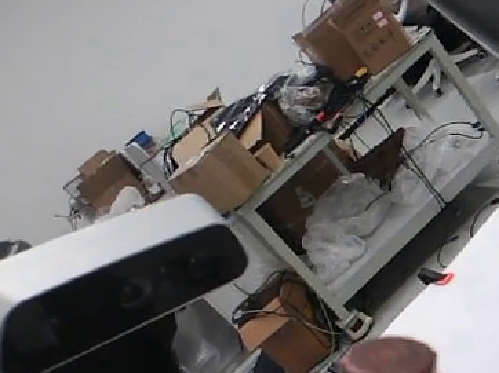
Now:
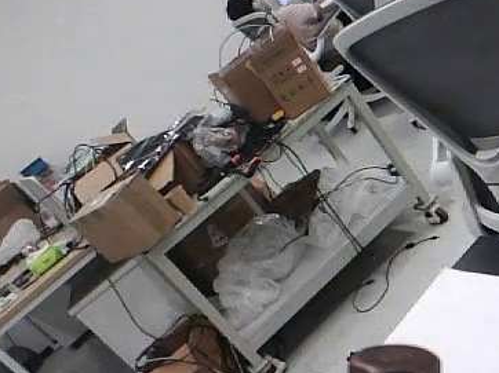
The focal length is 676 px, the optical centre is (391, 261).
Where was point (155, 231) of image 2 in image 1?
[245, 188]
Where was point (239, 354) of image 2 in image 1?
[327, 308]
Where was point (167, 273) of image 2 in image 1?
[258, 228]
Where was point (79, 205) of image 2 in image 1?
[176, 166]
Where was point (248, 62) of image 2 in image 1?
[330, 19]
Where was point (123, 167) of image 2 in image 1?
[216, 129]
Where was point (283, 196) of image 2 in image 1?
[368, 156]
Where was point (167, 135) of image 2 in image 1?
[255, 97]
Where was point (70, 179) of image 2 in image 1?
[169, 144]
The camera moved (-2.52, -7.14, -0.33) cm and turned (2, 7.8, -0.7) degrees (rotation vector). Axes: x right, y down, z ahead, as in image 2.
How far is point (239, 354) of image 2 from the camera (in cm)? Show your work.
Same point in image 1: (327, 308)
Lens distortion: small
Without the rotation = (327, 308) rotated by (-2, -7.8, 0.7) degrees = (231, 332)
Parallax in y = 332 − 354 = -22 px
Pixels from centre = 332 − 261 = 71 px
Depth = (focal length × move down − pixels from centre × move ahead) ÷ parallax = (676 × (-7.14) − 71 × (-0.33)) ÷ (-22) = (-4826.64 − (-23.43)) ÷ (-22) = -4803.21 ÷ (-22) = 218.3 cm
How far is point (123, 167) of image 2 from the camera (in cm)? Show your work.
Same point in image 1: (216, 129)
Lens distortion: small
Without the rotation = (216, 129) rotated by (-2, -7.8, 0.7) degrees = (117, 145)
Parallax in y = 145 − 167 = -22 px
Pixels from centre = 145 − 261 = -116 px
Depth = (focal length × move down − pixels from centre × move ahead) ÷ parallax = (676 × (-7.14) − (-116) × (-0.33)) ÷ (-22) = (-4826.64 − 38.28) ÷ (-22) = -4864.92 ÷ (-22) = 221.1 cm
